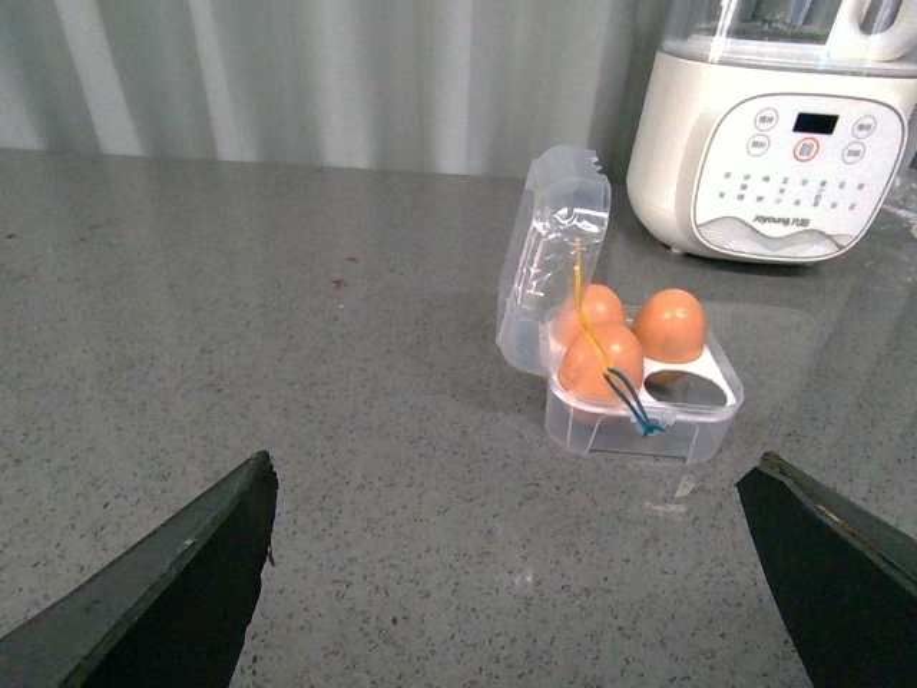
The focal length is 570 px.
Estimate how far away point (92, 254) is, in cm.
48.7
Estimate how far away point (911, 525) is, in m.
0.263
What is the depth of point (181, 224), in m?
0.558
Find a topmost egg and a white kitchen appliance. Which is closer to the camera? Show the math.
Topmost egg: pixel (669, 323), depth ~ 31.0 cm
White kitchen appliance: pixel (771, 144), depth ~ 44.1 cm
Compare the depths: 31.0 < 44.1
Closer: topmost egg
